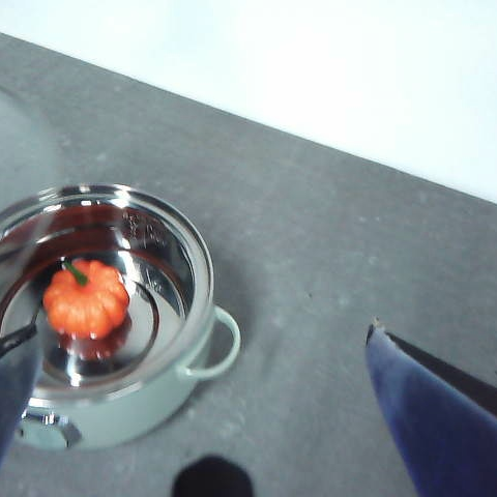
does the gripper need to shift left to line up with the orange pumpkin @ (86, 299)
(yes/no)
yes

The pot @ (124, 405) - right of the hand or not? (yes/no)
no

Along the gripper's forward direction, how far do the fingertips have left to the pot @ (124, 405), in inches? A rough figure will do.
7 inches

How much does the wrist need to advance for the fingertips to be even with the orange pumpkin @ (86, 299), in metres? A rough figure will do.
0.28 metres

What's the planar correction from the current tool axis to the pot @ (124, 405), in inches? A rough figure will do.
left: 3 inches / down: 7 inches

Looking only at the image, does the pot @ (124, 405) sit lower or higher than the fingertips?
lower

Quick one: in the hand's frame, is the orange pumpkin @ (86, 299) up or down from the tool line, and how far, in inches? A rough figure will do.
down: 5 inches

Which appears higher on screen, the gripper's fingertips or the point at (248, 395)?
the gripper's fingertips

